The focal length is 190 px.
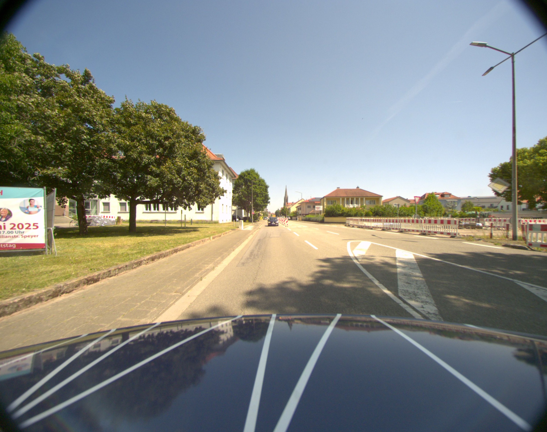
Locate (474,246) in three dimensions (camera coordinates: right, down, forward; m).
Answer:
(9.11, 1.30, 8.76)

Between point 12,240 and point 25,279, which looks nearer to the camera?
point 25,279

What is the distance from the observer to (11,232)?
525cm

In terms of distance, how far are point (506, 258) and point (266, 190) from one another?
41.6 m

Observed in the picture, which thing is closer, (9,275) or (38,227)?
(9,275)

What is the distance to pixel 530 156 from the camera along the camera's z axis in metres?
26.6

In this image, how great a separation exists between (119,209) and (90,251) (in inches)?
1183

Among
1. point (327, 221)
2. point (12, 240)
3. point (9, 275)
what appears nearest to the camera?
point (9, 275)

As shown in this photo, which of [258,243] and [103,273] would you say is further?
[258,243]

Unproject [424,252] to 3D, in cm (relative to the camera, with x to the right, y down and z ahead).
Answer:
(600, 138, 769)

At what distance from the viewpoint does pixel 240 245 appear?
1089 centimetres

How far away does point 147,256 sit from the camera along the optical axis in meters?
6.24

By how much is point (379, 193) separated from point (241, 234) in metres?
47.9

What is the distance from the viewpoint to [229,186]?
3886cm

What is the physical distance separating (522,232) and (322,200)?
159ft

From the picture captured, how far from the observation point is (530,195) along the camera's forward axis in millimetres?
26400

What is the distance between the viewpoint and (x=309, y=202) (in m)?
70.8

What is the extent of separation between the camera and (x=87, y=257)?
605 cm

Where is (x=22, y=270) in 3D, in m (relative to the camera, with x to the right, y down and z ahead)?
(-6.11, 1.27, 4.65)

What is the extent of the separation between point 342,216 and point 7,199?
34674 millimetres

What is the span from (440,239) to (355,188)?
160 ft

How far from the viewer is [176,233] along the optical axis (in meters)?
15.1

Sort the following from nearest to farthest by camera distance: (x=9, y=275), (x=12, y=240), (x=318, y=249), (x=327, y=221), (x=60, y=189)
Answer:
(x=9, y=275)
(x=12, y=240)
(x=318, y=249)
(x=60, y=189)
(x=327, y=221)
